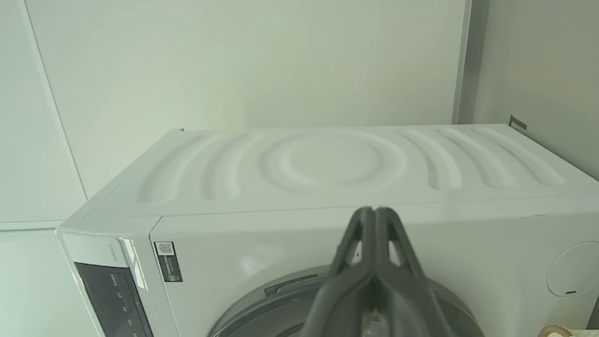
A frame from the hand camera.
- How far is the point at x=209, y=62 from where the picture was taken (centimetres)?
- 105.9 centimetres
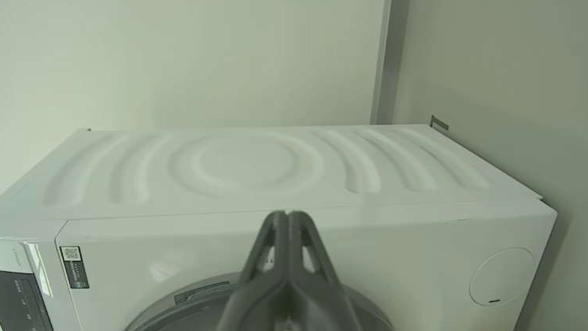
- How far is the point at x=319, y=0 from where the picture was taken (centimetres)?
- 105.4 centimetres
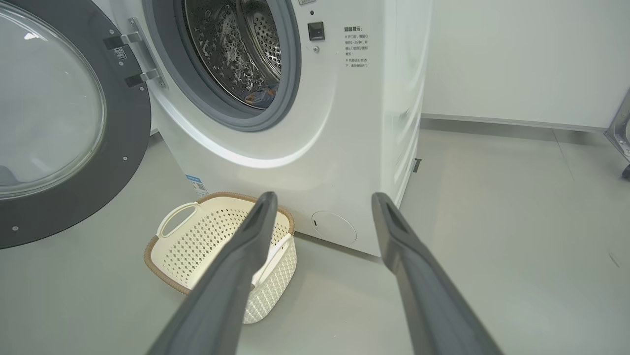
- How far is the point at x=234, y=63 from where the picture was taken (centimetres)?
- 61.4 centimetres
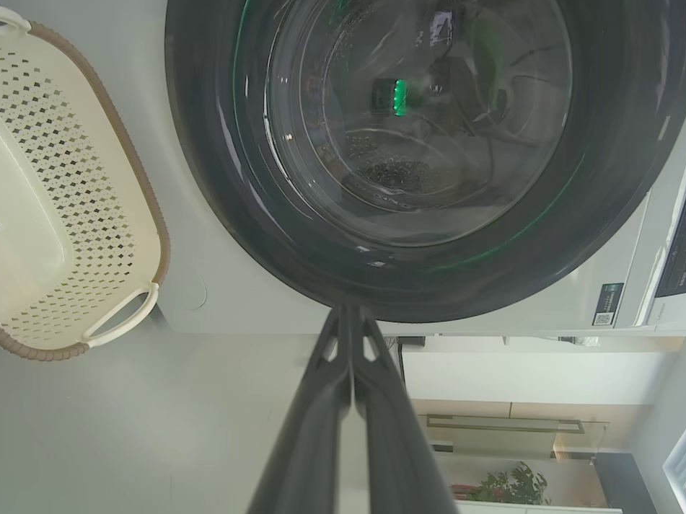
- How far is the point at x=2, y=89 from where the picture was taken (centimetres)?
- 33.8 centimetres
